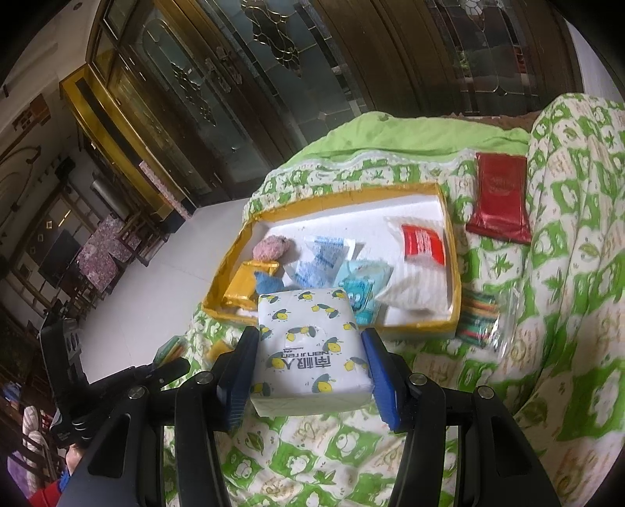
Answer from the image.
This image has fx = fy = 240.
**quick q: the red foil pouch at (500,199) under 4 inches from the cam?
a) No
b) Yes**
a

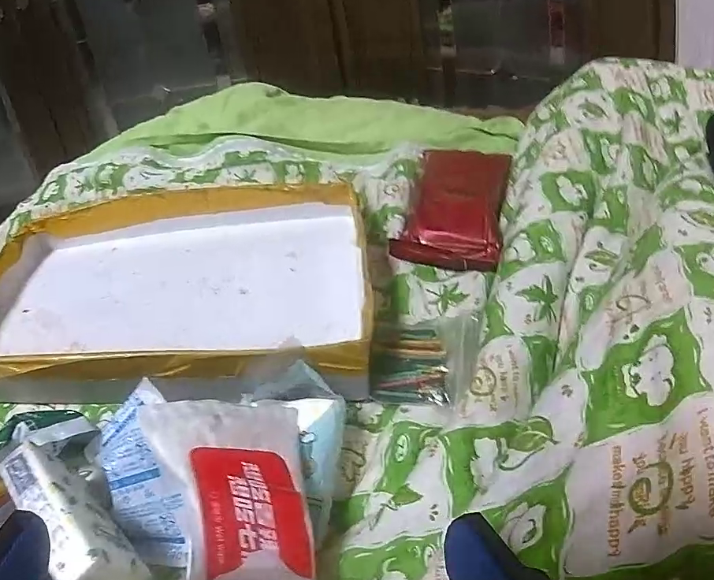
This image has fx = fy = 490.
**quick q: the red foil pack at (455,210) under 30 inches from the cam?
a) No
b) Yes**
b

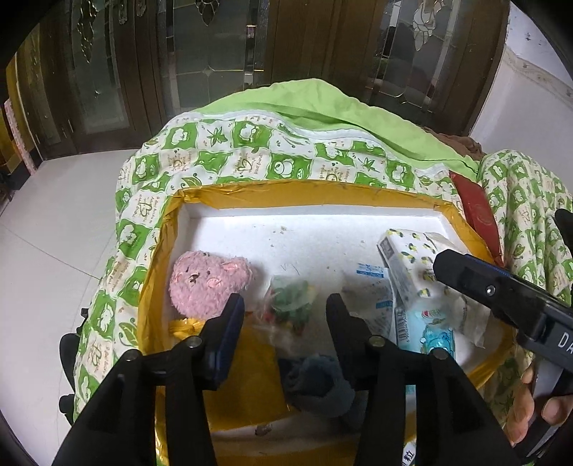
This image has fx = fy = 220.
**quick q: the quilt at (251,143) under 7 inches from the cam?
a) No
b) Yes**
a

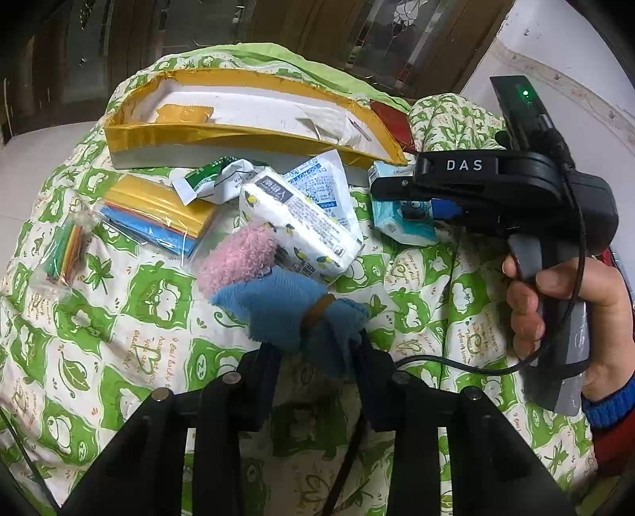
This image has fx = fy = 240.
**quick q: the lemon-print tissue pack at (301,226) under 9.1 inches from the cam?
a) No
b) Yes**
b

